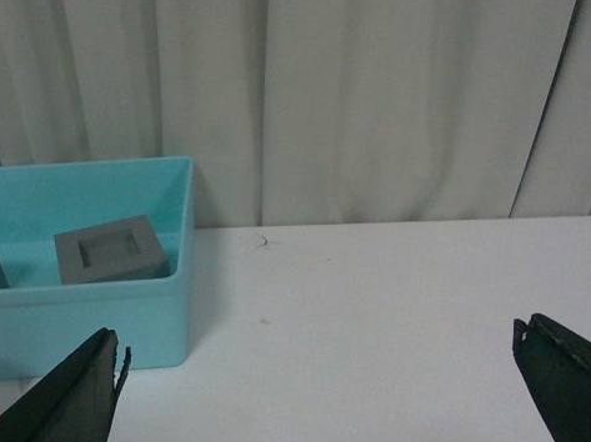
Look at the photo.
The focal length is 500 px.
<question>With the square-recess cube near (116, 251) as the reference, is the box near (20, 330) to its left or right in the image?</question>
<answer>left</answer>
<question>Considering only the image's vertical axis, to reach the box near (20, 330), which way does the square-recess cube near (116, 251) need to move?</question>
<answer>down</answer>
